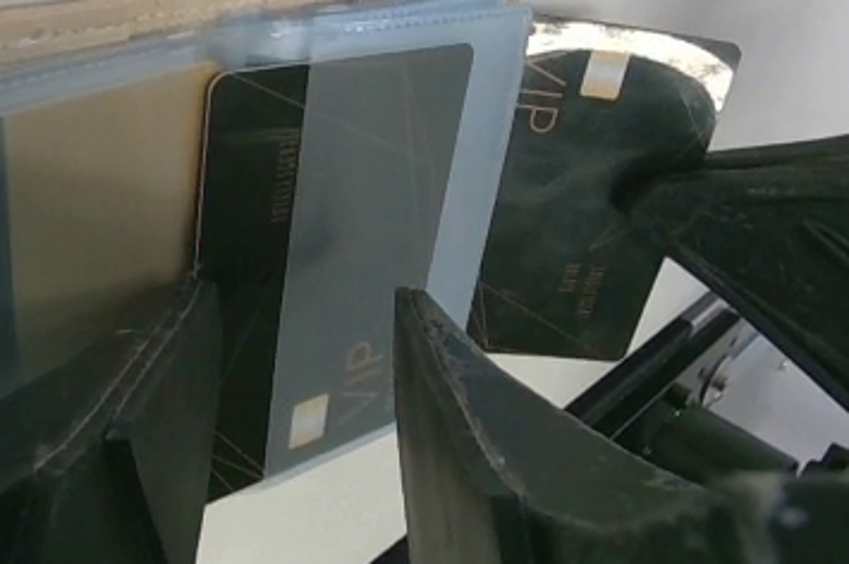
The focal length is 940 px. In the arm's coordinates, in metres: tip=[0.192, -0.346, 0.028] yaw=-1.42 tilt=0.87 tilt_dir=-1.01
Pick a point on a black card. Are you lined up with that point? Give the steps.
Black card: at (326, 173)
Where the gripper would land if lowered vertically: (250, 266)
Offset right in the image ≈ 0.018 m
Offset up in the image ≈ 0.011 m
Image right, in the arm's axes = (cos(yaw), sin(yaw)) = (cos(-1.42), sin(-1.42)) = (0.150, -0.989)
Image up, in the arm's axes = (-sin(yaw), cos(yaw)) = (0.989, 0.150)
Move = offset right * image right + offset up * image up = 0.018 * (0.150, -0.989) + 0.011 * (0.989, 0.150) = (0.014, -0.016) m
Target = tip + move = (0.192, -0.346) + (0.014, -0.016) = (0.206, -0.362) m
Length of the move = sqrt(0.014^2 + (-0.016)^2) = 0.021 m
Lined up (within 0.02 m)? 0.021 >= 0.02, so no
